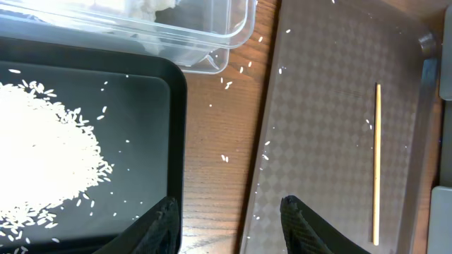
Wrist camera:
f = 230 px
How much should the claw move across and up or down to aim at the black tray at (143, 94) (centimetres)? Use signs: + is right and up.
=> -8.1, +0.2
With 30 centimeters more along my pointing direction, would I still be short of the black tray? (Y/N)
=> N
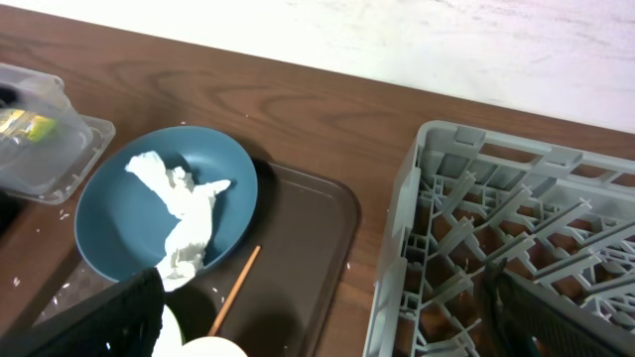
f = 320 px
With 57 centimeters more along my pointing direction, would I still be short of the tissue? (Y/N)
=> N
